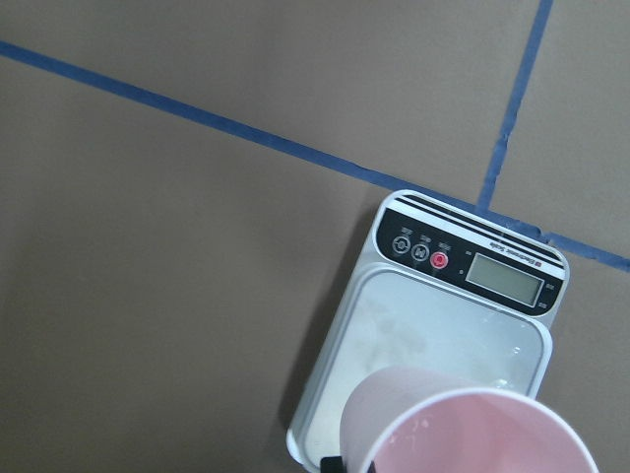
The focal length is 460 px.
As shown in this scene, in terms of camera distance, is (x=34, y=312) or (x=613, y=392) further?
(x=613, y=392)

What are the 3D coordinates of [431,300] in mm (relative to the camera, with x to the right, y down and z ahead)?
(78, 41, 308)

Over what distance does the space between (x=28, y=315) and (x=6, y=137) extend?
0.13m

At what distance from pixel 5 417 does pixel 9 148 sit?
19.0cm

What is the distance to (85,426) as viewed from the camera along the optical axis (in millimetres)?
327

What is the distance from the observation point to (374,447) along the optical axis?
0.560 ft

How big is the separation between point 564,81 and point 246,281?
28.3 centimetres

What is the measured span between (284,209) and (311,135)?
0.06 metres

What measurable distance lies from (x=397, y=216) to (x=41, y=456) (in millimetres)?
305

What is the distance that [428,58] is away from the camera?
340 millimetres

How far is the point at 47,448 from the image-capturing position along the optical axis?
325mm

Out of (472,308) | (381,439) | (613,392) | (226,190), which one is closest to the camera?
(381,439)

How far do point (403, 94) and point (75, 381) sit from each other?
0.32 m

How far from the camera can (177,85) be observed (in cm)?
32.7

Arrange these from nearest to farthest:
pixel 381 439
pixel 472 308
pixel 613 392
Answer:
pixel 381 439, pixel 472 308, pixel 613 392

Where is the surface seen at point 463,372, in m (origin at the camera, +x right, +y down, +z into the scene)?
(0.101, 0.091, 0.312)

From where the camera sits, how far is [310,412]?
304 mm

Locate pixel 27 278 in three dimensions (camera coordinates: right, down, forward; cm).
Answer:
(-20.3, 2.8, 32.2)

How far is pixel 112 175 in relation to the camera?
12.78 inches

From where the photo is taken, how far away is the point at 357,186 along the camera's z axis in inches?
13.28

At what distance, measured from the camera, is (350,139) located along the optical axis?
13.24 inches

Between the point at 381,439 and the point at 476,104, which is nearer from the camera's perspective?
the point at 381,439
